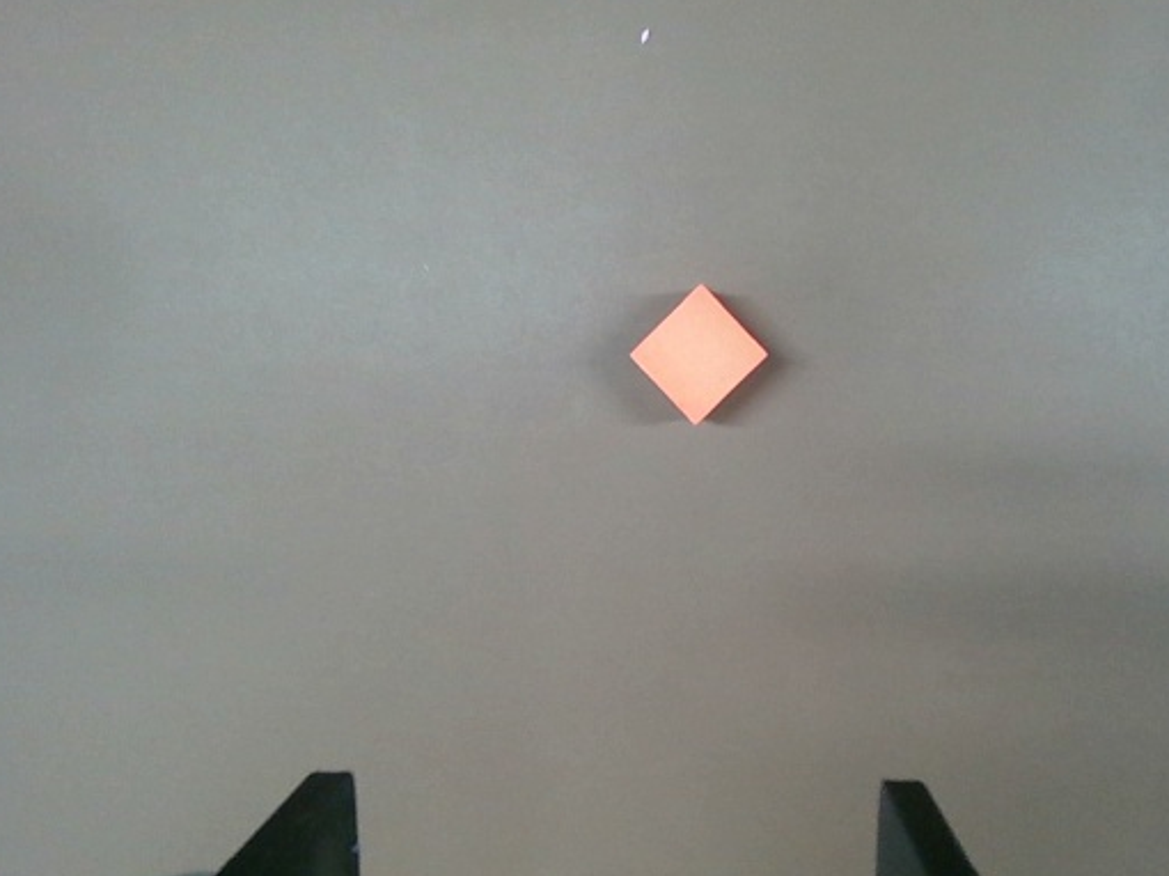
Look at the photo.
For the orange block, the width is 6.1 centimeters.
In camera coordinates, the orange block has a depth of 54.2 centimeters.
